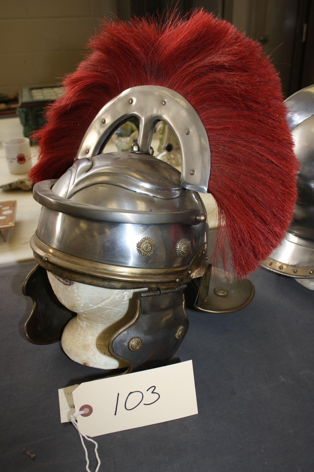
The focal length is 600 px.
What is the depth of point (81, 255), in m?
0.712
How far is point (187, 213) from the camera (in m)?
0.730
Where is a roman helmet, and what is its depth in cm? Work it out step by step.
Position in the image: (153, 194)
Opposite edges: (111, 352), (213, 15)
Size in the image = √((213 − 111)² + (352 − 15)²) = 352 px
True size ≈ 44.1 cm
Distance from the camera = focal length × true size / size in the image = 600 × 44.1 / 352 = 75.2 cm
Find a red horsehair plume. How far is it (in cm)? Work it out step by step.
Position in the image: (218, 105)
Opposite edges: (90, 39), (296, 194)
Size in the image = √((296 − 90)² + (194 − 39)²) = 258 px
True size ≈ 32.4 cm
Distance from the camera = focal length × true size / size in the image = 600 × 32.4 / 258 = 75.3 cm
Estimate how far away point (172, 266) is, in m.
0.734
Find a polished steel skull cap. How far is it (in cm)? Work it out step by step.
Position in the image: (120, 224)
Opposite edges: (40, 214), (205, 234)
Size in the image = √((205 − 40)² + (234 − 214)²) = 166 px
True size ≈ 20.0 cm
Distance from the camera = focal length × true size / size in the image = 600 × 20.0 / 166 = 72.3 cm
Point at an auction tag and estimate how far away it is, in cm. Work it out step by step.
Position in the image: (136, 399)
Opposite edges: (76, 412), (194, 386)
Size in the image = √((194 − 76)² + (412 − 386)²) = 121 px
True size ≈ 14.8 cm
Distance from the camera = focal length × true size / size in the image = 600 × 14.8 / 121 = 73.4 cm
